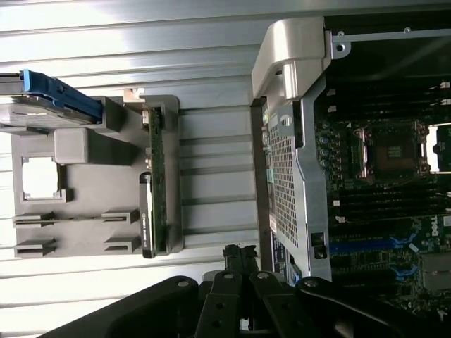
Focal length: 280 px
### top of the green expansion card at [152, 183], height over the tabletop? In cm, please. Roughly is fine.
It reaches 8 cm.

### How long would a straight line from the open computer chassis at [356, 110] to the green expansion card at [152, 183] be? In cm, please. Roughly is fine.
roughly 26 cm

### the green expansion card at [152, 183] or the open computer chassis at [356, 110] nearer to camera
The green expansion card is nearer.

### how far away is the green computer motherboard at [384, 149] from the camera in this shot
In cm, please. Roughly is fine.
Approximately 35 cm.

